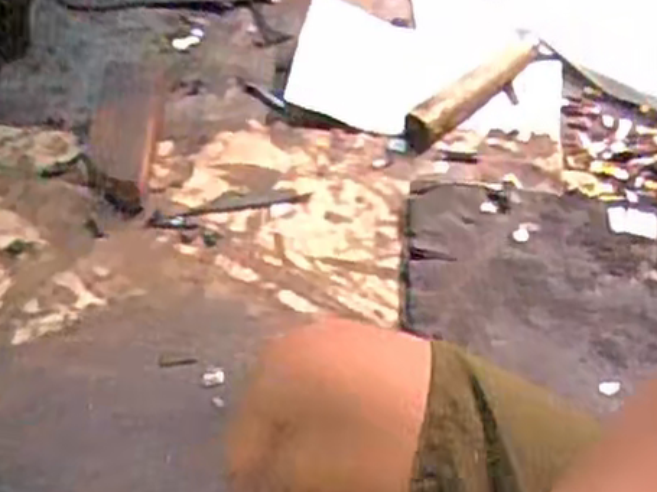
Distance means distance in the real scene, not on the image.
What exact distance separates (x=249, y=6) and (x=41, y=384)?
423 millimetres

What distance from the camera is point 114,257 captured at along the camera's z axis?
77.4 cm

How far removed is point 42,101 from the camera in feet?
2.89

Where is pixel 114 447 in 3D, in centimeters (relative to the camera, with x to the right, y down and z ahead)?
(-13.7, 13.2, 67.6)

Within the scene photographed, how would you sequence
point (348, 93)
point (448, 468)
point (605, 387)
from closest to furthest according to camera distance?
1. point (448, 468)
2. point (605, 387)
3. point (348, 93)

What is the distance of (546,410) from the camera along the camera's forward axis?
50.3 centimetres

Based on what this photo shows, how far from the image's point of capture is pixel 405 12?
37.61 inches

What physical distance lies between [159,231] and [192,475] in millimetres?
208

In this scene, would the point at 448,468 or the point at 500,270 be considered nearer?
the point at 448,468

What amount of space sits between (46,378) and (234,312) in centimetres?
13.3

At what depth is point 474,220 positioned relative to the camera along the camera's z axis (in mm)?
775

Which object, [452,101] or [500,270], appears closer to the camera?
[500,270]

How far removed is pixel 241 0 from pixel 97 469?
482 millimetres

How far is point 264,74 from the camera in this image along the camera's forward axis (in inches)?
35.81

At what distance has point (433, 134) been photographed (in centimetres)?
82.5

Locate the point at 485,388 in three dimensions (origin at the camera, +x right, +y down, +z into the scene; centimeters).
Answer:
(8.2, 7.4, 51.3)

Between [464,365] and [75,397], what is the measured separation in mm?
303

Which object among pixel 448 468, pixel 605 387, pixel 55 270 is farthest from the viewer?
pixel 55 270

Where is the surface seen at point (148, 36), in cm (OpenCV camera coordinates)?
(-16.3, -19.3, 93.5)

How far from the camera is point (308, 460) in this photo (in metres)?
0.52

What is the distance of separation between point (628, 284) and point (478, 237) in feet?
0.40

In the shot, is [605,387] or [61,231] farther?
[61,231]

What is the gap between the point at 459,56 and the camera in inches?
37.04
